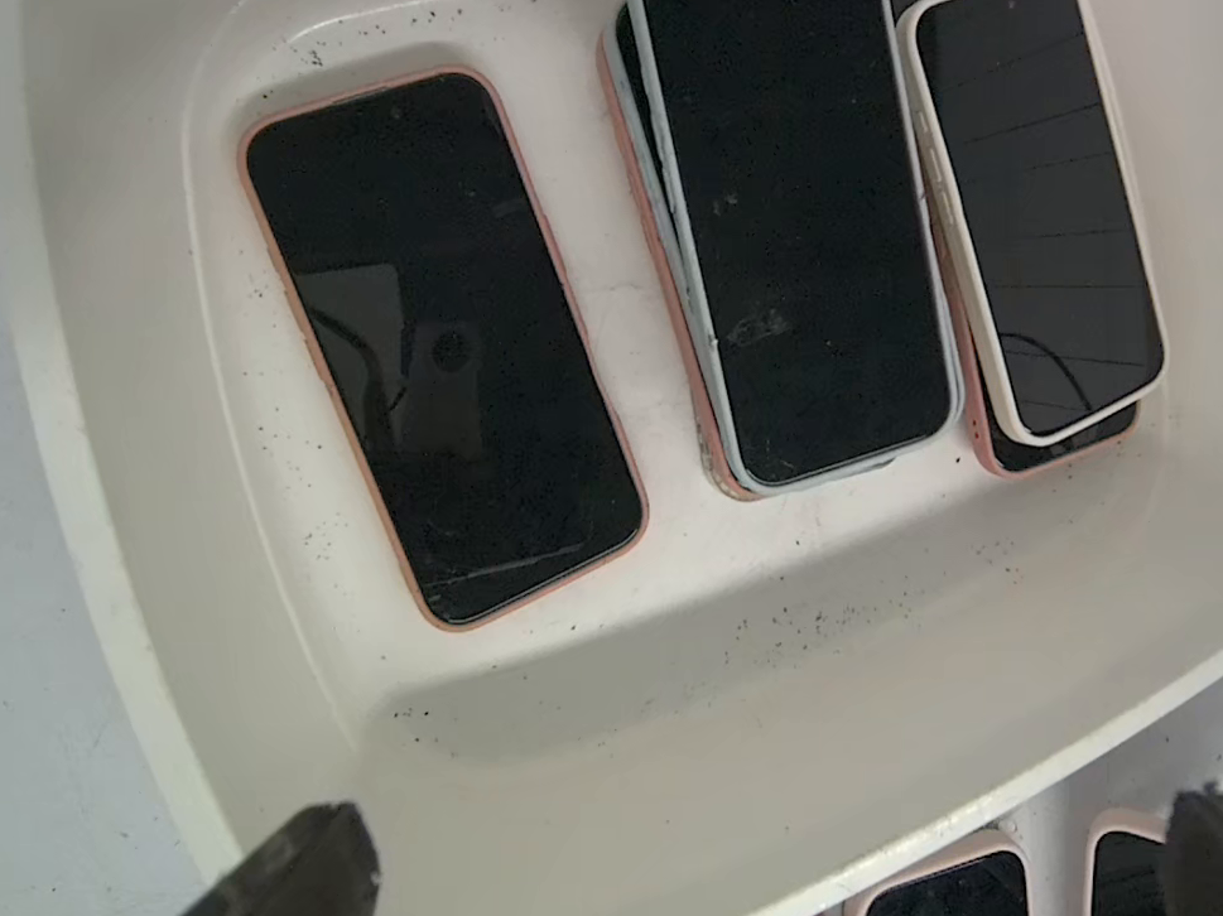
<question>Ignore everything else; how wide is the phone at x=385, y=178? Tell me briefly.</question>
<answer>I'd estimate 73 mm.</answer>
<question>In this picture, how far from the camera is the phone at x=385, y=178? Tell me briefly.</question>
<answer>Looks like 252 mm.</answer>
